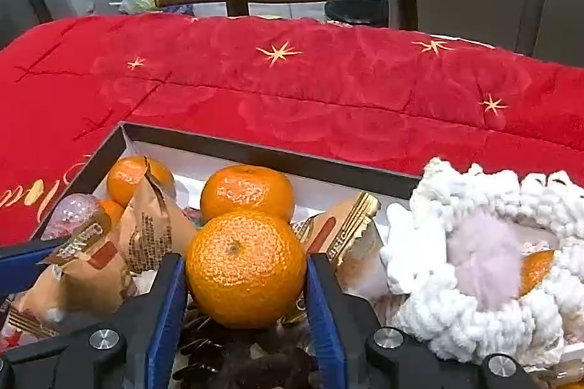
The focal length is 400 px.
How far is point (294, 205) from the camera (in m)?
0.19
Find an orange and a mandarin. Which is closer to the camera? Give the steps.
Orange: at (244, 261), depth ≈ 11.0 cm
Mandarin: at (126, 172), depth ≈ 20.4 cm
Compare the depths: 11.0 < 20.4
Closer to the camera: orange
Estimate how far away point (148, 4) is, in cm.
164.2
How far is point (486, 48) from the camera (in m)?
0.27
